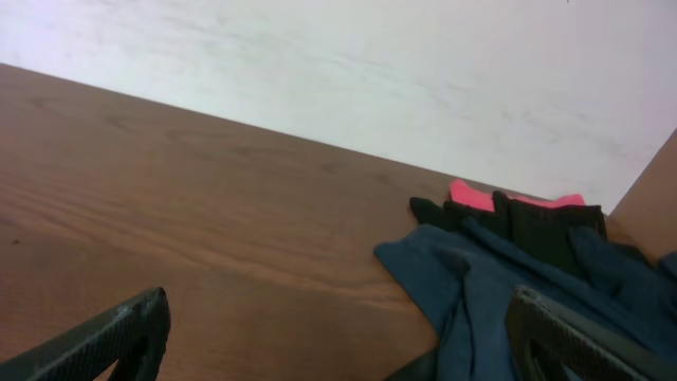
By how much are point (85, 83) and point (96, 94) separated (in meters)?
0.044

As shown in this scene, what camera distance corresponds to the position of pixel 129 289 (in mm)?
276

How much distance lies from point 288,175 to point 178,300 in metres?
0.248

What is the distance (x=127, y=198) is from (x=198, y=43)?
0.950 ft

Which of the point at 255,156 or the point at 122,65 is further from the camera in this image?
the point at 122,65

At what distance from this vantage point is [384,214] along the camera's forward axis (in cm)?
46.5

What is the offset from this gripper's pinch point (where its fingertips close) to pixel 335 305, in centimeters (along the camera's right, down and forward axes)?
(0.1, 7.1, 21.9)

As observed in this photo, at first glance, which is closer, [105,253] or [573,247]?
[105,253]

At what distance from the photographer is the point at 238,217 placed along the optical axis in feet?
1.265

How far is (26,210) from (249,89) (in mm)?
340

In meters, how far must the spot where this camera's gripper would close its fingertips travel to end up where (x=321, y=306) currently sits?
0.225

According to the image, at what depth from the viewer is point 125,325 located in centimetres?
7.6

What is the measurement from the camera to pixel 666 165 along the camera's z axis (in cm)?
55.5

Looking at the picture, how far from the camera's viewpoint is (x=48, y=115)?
1.548 ft

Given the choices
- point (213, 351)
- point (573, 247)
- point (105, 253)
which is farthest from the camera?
point (573, 247)

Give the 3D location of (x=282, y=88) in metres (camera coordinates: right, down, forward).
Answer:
(-0.085, -0.164, 0.559)

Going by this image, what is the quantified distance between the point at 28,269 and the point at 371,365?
11.13 inches

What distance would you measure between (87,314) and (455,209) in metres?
0.432

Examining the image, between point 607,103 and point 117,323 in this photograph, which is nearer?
point 117,323

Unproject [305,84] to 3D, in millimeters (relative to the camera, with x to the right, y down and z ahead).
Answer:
(-49, -169, 554)

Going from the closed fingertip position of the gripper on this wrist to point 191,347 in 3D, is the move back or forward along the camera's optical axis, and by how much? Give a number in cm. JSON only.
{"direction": "forward", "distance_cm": 15.4}

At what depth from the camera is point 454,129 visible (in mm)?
578

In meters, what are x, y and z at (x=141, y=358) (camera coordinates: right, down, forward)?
(-0.048, 0.042, 0.084)

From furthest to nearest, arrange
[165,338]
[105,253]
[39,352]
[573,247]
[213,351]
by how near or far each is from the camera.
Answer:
[573,247] > [105,253] > [213,351] > [165,338] > [39,352]

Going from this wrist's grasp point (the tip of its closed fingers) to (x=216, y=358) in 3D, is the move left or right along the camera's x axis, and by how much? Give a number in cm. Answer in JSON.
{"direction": "left", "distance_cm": 8.6}

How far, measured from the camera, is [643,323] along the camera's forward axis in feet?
1.120

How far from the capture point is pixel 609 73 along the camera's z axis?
1.700 feet
